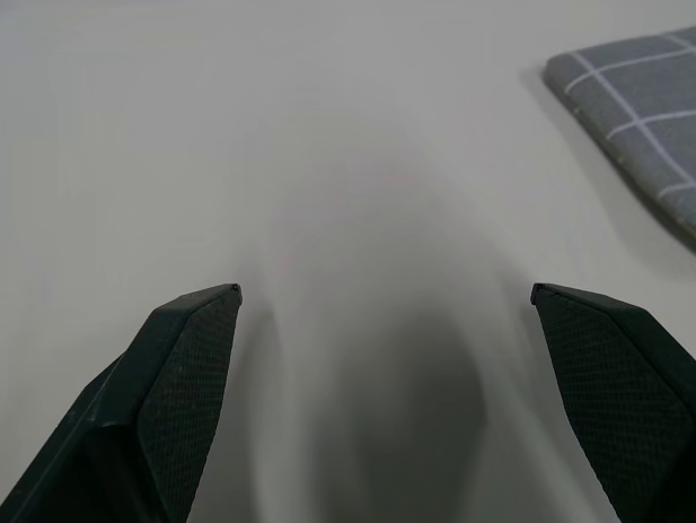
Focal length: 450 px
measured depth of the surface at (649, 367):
63 mm
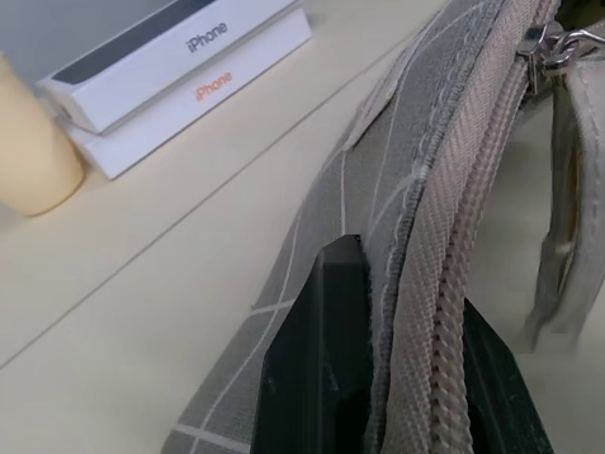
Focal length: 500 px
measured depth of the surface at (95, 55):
341 mm
